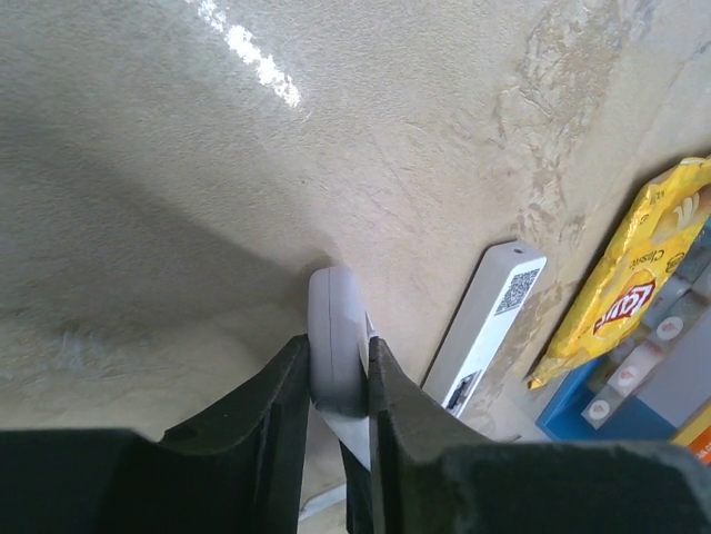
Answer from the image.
[request] Looking at this photo, would you say point [253, 141] is nearer to the camera than point [286, 294]?
A) No
B) Yes
[reply] B)
[request] Looking at this photo, would you say point [646, 136] is nearer to the camera than point [131, 96]?
A) No
B) Yes
[reply] A)
[request] Looking at this photo, would you say point [23, 338] is nearer to the camera than point [450, 464]?
A) No
B) Yes
[reply] A)
[request] How far is it from point [286, 294] over to point [646, 136]?
A) 26.0 cm
B) 13.6 cm
[reply] A)
[request] Depth of point [637, 63] from the viewer?
A) 2.5 cm
B) 21.9 cm
C) 10.6 cm
D) 5.2 cm
[reply] B)
